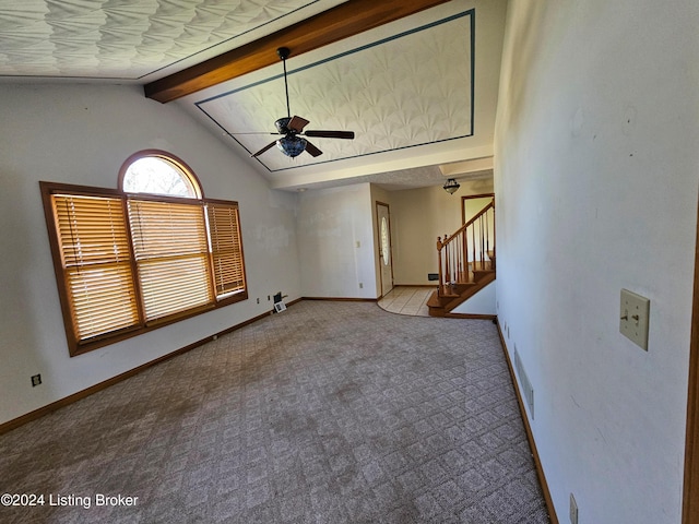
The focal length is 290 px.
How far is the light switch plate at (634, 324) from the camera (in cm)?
69.0
